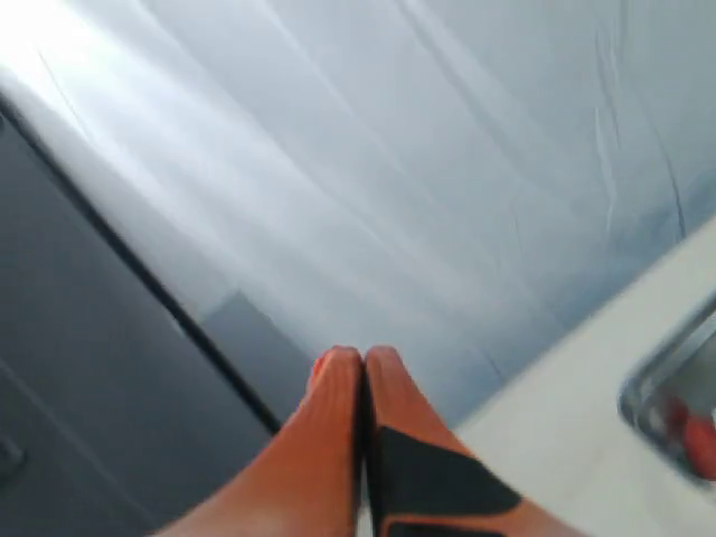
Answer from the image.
Let me know the depth of the spot at 208,231. Report lengths in cm.
~79.1 cm

how far the spot at 137,83 from the spot at 549,144
Report lengths in cm.
~55.0 cm

Tell me whether the spot at 642,285 is closer to the camera than the spot at 206,94. (yes/no)
yes

What distance separates the spot at 218,190 from the camera? Report lengths in cm.
~77.3 cm

